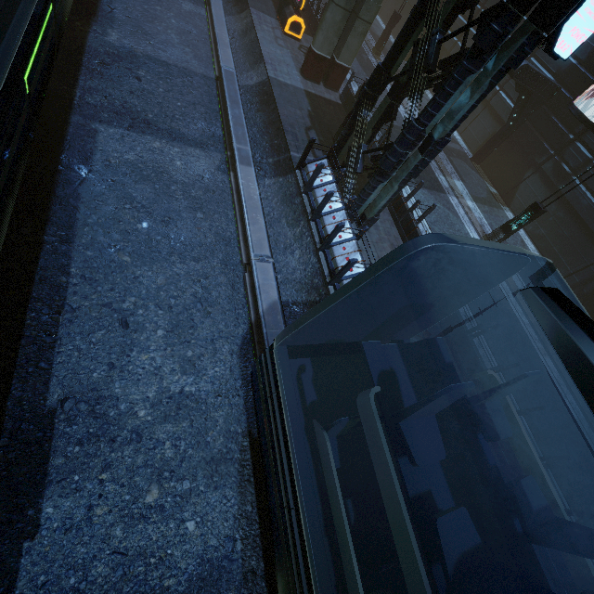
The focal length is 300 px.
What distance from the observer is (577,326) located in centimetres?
229

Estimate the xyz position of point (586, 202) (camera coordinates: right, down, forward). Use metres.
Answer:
(14.27, -4.65, 14.66)

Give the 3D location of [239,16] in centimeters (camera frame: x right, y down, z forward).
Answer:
(-317, -1561, 1652)

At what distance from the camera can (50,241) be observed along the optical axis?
23.0ft

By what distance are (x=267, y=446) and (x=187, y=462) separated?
237 centimetres

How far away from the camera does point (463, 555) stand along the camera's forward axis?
2584 millimetres

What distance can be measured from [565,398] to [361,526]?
1113cm

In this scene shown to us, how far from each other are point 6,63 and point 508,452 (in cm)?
1356

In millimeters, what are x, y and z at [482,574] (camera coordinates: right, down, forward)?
(1540, 2312, 2471)

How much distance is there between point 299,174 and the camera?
10.5 metres

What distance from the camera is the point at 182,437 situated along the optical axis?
6.22m

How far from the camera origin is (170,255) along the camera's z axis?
8148mm

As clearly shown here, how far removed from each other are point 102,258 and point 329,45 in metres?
13.8

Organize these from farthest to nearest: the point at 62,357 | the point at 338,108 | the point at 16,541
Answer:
the point at 338,108 → the point at 62,357 → the point at 16,541

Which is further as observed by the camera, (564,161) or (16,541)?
(564,161)

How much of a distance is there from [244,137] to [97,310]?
25.9 ft

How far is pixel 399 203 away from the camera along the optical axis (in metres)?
11.5

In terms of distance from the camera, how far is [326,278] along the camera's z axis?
8.63 m

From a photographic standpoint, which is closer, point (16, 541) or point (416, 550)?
point (416, 550)

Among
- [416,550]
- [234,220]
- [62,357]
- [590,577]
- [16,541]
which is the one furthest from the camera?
[234,220]

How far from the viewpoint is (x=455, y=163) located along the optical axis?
1777 cm

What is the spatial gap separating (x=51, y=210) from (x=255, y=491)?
8248 millimetres

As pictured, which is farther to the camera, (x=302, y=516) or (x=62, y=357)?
(x=62, y=357)
